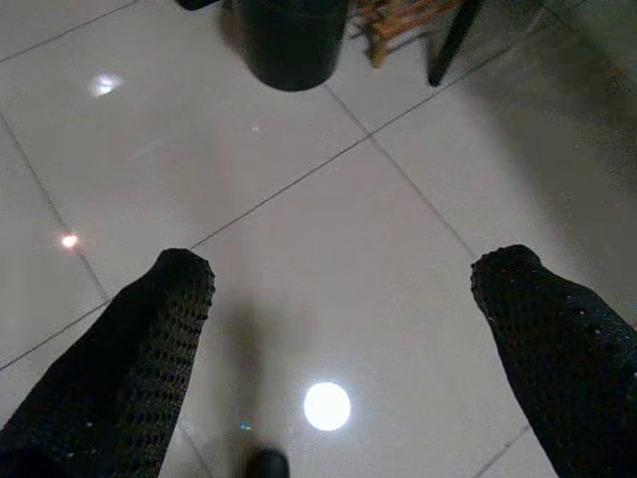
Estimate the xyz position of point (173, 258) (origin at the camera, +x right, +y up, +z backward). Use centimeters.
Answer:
(-3.2, -0.5, -8.8)

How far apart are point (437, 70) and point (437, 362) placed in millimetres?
567

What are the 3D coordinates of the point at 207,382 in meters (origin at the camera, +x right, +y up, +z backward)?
(-0.166, -0.221, -0.596)

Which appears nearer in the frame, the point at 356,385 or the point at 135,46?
the point at 356,385

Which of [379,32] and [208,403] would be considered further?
[379,32]

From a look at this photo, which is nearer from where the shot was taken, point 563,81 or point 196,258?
point 196,258

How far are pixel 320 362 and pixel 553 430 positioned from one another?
0.574m

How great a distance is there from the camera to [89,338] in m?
0.065

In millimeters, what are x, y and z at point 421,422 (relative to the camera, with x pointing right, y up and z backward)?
(152, -280, -596)

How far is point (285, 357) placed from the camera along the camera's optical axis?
2.025 ft

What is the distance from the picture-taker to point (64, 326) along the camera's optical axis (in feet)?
1.982

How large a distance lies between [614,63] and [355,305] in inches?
31.75

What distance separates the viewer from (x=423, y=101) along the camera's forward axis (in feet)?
2.694

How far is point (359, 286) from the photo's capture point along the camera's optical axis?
0.664m

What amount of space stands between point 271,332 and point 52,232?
39.8cm

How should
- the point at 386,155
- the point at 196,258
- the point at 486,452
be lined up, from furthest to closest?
the point at 386,155 → the point at 486,452 → the point at 196,258

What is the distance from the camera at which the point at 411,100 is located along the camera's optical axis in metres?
0.820

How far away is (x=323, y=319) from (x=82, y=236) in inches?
16.55

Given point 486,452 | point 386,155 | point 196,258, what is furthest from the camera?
point 386,155

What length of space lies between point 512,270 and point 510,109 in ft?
2.860

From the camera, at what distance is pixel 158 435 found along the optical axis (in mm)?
68

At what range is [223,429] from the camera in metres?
0.576

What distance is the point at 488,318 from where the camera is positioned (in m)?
0.093
